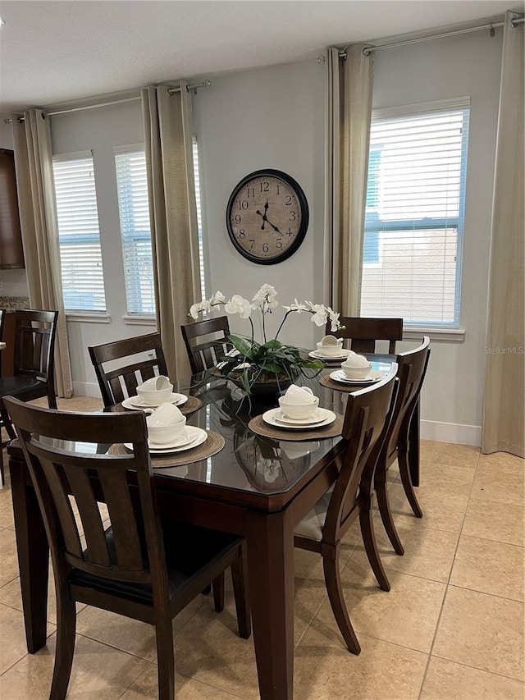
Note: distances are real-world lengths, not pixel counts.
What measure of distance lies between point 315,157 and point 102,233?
7.44 ft

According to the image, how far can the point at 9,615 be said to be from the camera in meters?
2.10

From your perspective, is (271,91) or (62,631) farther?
(271,91)

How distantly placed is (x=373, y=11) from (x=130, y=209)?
106 inches

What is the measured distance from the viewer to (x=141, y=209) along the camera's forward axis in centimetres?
477

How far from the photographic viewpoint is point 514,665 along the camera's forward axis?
1782 millimetres

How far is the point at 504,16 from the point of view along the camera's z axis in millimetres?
3146

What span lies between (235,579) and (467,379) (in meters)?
2.47

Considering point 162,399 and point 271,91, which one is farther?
point 271,91

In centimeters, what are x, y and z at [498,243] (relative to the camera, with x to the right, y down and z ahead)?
(152, -69, 334)

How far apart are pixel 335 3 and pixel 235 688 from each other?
3.34m

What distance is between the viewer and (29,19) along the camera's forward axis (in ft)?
9.99

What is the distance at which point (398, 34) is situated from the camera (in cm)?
340

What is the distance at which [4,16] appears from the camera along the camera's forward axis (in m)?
2.99

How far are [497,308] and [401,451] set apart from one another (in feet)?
4.41

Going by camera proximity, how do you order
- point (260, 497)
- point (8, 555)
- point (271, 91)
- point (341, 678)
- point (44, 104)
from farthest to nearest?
point (44, 104), point (271, 91), point (8, 555), point (341, 678), point (260, 497)

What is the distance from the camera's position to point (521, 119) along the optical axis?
3182 mm

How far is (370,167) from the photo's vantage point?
12.4ft

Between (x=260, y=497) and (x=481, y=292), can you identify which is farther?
(x=481, y=292)

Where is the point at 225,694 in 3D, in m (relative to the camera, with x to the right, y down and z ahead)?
(-0.12, 1.11, 1.68)

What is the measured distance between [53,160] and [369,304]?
345 centimetres

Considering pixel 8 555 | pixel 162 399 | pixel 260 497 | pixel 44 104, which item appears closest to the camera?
pixel 260 497

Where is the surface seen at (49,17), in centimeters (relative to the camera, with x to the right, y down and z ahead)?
(-125, -194, 304)
